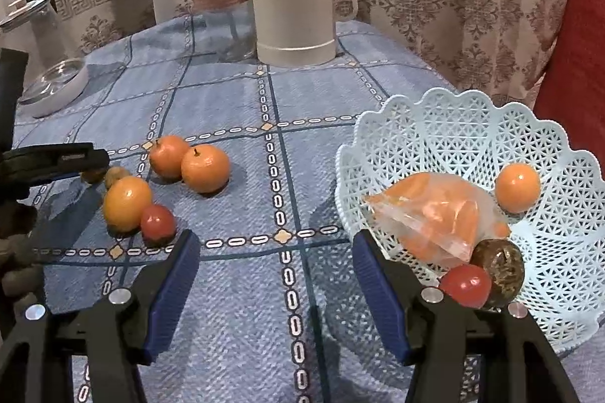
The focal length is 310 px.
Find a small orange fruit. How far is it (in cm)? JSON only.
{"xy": [205, 166], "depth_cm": 23.0}
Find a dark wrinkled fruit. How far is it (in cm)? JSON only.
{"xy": [500, 258], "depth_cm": 13.5}
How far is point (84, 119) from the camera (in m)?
0.371
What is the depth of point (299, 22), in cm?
38.7
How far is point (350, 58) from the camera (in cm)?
42.1
